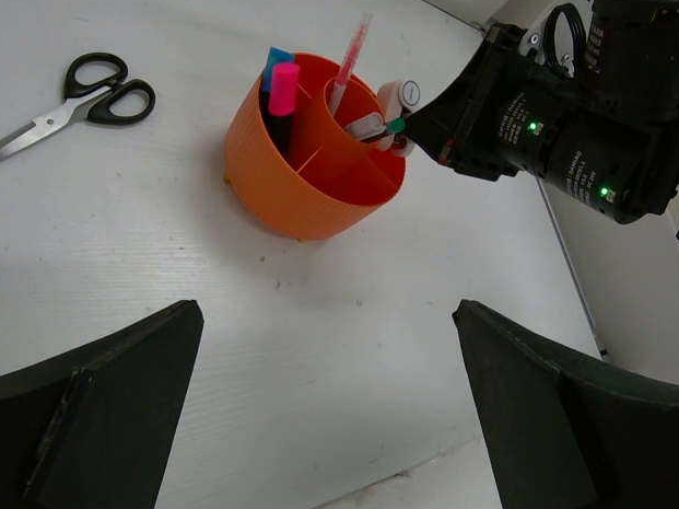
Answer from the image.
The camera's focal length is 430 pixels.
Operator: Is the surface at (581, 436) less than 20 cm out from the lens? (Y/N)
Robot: Y
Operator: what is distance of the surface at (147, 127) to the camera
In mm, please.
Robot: 364 mm
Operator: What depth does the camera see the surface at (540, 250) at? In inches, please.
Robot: 27.0 in
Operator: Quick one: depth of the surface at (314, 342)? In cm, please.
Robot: 38.2 cm
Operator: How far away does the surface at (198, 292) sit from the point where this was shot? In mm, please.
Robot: 338 mm
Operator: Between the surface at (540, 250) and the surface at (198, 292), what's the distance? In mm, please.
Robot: 559 mm
